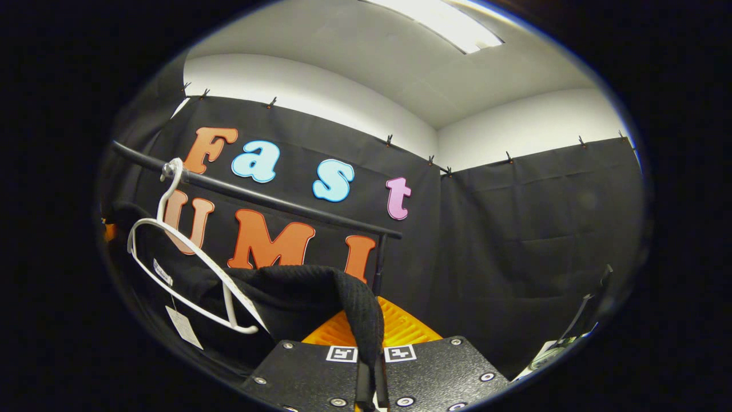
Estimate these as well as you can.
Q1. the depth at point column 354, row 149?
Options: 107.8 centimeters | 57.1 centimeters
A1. 107.8 centimeters

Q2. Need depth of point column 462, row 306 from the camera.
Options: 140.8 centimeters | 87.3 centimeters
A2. 87.3 centimeters

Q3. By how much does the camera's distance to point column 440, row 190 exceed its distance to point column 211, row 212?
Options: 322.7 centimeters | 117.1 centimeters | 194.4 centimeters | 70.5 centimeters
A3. 70.5 centimeters

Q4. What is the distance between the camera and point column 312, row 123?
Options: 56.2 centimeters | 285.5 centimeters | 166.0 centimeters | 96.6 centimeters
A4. 96.6 centimeters

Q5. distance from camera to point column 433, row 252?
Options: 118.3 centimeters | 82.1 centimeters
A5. 118.3 centimeters

